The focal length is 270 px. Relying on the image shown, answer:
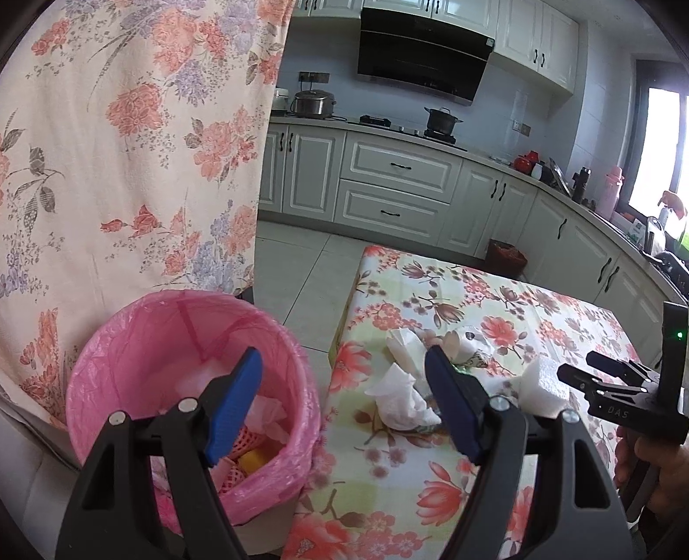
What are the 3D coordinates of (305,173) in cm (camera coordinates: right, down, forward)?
(-26.2, -71.2, 169.3)

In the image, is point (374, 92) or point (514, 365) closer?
point (514, 365)

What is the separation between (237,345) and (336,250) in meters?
1.496

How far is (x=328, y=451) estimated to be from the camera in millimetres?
226

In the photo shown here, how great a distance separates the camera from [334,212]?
1819mm

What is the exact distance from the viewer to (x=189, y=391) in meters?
0.290

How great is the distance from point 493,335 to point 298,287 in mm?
1128

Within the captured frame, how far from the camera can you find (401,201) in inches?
66.48

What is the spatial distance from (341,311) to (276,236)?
2.667 feet

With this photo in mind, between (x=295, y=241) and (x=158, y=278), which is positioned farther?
(x=295, y=241)

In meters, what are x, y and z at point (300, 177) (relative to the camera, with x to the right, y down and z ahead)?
(-0.298, -0.693, 1.716)

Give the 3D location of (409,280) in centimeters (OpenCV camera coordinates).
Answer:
(11.8, 0.1, 48.2)

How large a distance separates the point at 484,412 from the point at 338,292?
1.348m

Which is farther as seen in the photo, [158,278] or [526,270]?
[526,270]

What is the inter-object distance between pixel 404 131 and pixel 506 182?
74.7 centimetres

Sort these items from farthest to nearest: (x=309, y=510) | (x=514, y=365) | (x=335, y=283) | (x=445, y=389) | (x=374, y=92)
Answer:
(x=374, y=92), (x=335, y=283), (x=514, y=365), (x=309, y=510), (x=445, y=389)

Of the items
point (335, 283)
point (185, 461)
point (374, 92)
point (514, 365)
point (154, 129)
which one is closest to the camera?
point (185, 461)

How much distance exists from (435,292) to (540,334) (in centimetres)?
23.0

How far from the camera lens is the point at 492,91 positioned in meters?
1.520

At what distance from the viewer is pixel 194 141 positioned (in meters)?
0.351

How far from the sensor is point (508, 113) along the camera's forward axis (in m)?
1.590

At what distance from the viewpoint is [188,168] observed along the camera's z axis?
1.172 feet

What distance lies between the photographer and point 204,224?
449 mm
